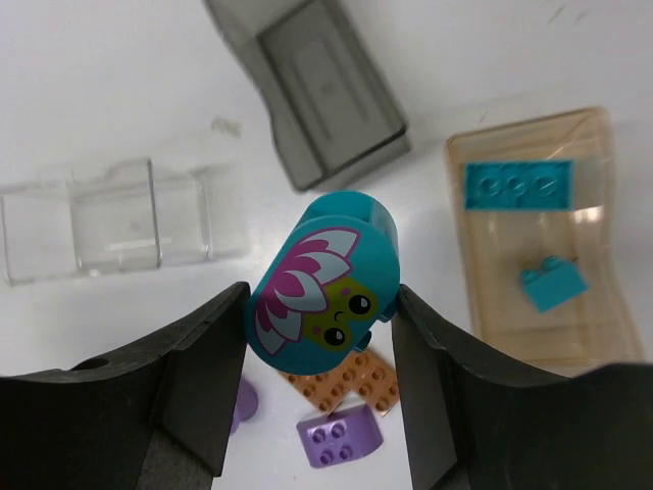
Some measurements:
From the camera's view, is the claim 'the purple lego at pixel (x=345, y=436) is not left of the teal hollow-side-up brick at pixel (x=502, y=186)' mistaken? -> yes
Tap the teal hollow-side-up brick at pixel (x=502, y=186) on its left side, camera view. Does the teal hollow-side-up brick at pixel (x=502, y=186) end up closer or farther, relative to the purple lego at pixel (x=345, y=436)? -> farther
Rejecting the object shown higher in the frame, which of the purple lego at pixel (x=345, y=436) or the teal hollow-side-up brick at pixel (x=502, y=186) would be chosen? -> the purple lego
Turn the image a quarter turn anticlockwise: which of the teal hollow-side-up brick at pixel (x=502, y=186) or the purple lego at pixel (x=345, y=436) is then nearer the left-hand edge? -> the teal hollow-side-up brick
